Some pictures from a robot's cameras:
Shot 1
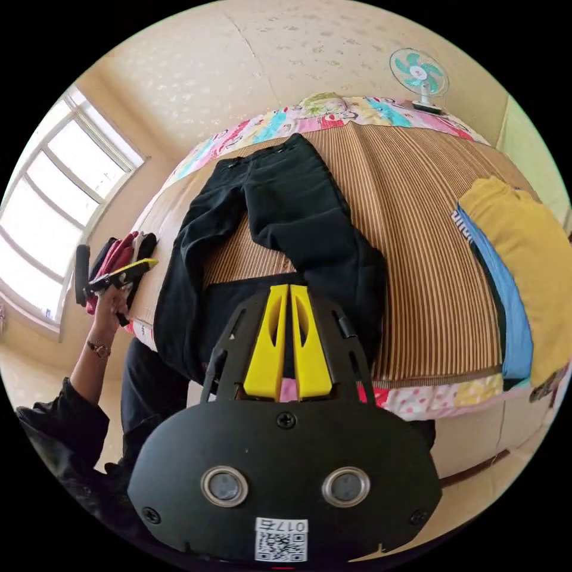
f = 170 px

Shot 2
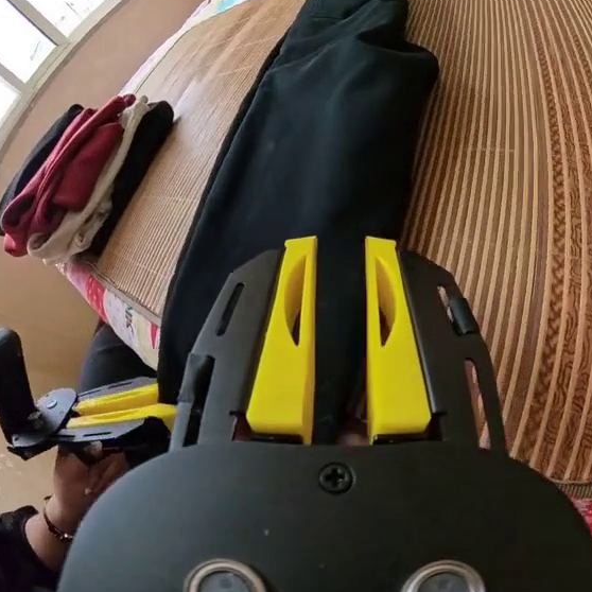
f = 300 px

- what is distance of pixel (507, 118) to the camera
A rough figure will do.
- ~175 mm
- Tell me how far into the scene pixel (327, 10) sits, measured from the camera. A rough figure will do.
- ~270 mm
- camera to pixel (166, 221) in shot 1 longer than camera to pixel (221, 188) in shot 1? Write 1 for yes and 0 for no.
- 1
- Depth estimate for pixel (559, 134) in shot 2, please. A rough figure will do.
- ~149 mm
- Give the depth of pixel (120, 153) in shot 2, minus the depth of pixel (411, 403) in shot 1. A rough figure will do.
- 258 mm
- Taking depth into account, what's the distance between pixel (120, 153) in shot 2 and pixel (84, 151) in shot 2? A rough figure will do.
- ~61 mm
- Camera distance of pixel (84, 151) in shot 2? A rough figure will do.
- ~370 mm
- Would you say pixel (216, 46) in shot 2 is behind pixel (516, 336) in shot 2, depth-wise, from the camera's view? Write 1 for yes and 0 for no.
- 1
